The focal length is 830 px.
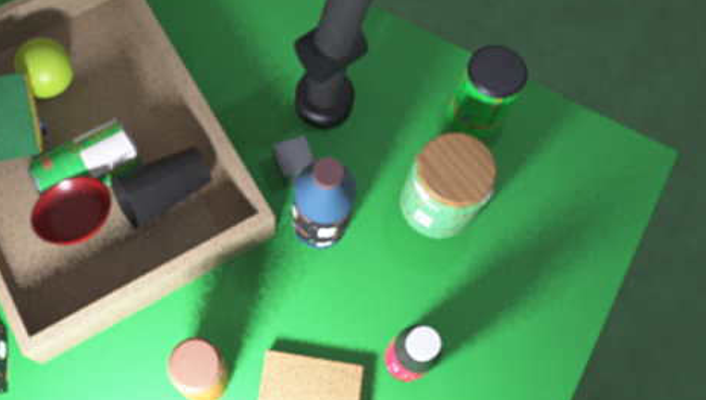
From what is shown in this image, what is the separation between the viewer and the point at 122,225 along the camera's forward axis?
0.965 meters

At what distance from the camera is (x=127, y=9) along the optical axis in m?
1.055

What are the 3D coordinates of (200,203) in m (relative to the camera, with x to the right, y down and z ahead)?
(-0.182, 0.004, 0.982)

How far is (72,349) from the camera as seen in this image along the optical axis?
3.016 feet

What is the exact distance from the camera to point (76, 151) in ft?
3.019

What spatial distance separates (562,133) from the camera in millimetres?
1054

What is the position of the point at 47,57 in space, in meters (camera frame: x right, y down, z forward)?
(-0.362, -0.169, 0.949)

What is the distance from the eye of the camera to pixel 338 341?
0.950 metres

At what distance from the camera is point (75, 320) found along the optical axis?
85.6cm

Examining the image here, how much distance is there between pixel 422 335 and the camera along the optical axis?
83.3 cm

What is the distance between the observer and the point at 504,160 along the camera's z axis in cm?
103.7
